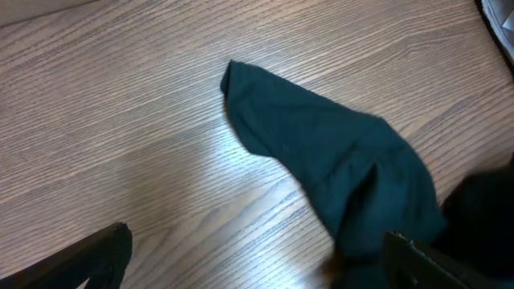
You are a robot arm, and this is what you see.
| TCP to the cloth seen at (357,168) along tool axis | 19.1 cm |
| the cloth seen at (357,168) horizontal offset from tool tip | right by 11.7 cm |
